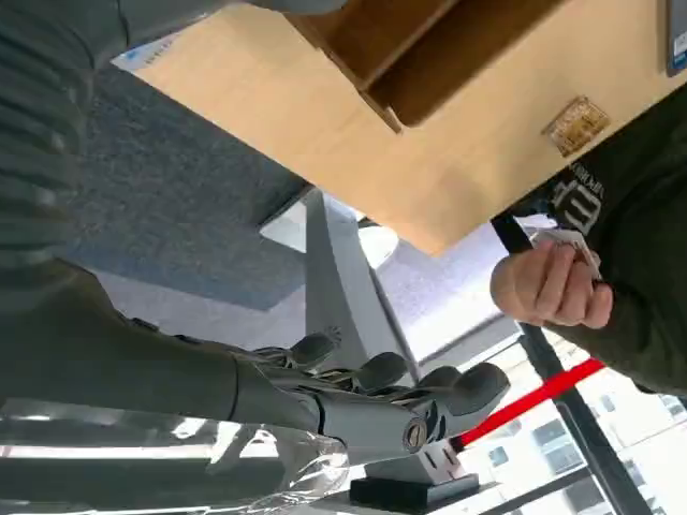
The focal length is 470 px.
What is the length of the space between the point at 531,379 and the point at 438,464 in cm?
233.0

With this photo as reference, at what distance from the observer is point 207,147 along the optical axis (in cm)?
137.8

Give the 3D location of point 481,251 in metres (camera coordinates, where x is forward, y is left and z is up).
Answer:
(2.413, -0.735, 0.031)

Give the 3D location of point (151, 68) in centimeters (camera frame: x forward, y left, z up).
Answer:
(32.1, 12.7, 12.6)

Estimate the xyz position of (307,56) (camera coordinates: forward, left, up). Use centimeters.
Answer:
(35.1, 2.6, 15.0)

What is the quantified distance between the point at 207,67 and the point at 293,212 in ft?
4.241

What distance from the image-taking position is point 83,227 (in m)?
1.473

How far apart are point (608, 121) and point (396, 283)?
1861 mm

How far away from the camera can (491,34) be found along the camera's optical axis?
228 mm

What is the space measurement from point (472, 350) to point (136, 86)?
2763 millimetres

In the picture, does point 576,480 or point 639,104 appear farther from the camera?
point 576,480

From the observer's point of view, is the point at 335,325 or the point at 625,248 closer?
the point at 625,248

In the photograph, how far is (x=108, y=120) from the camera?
4.033 ft

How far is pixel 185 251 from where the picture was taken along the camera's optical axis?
1.694 meters

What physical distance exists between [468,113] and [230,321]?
6.080 ft

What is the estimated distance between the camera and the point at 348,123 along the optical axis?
1.370 ft

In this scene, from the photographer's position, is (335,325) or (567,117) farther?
(335,325)

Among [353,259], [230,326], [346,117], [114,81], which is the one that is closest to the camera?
[346,117]

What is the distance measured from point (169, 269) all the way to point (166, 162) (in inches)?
19.67

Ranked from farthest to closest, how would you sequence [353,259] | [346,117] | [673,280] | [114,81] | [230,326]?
1. [230,326]
2. [353,259]
3. [114,81]
4. [673,280]
5. [346,117]

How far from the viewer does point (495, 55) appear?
8.86 inches

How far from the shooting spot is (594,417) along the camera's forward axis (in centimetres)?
275.5

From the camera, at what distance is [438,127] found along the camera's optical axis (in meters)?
0.458
